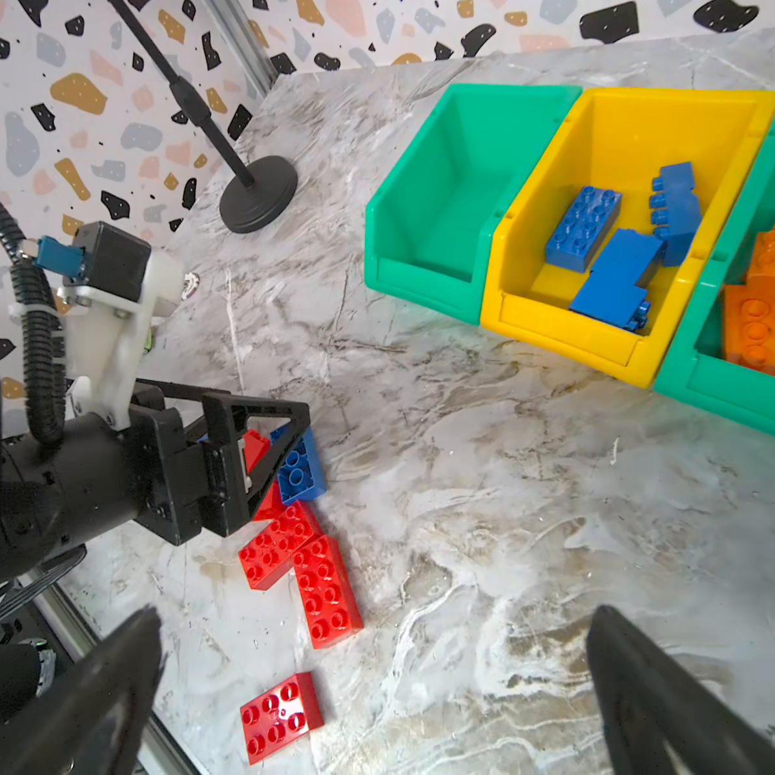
What distance is the smooth yellow bin located at [556, 335] from the robot's fingertips? (in cm)
=> 25.0 cm
lateral delta fingertips to the green bin located at [771, 423]
(in cm)
=> Right 21.3 cm
how far forward must the claw go to be level with the green bin located at [771, 423]
(in cm)
=> 14.0 cm
